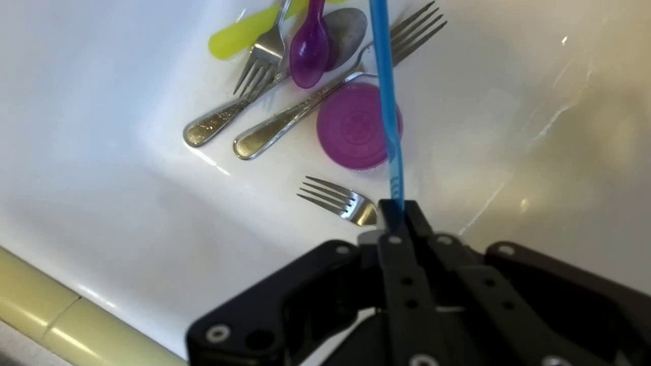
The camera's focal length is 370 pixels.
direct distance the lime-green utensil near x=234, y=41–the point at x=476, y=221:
272 mm
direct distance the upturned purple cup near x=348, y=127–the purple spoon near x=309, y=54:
100 mm
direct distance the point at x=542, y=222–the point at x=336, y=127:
218 mm
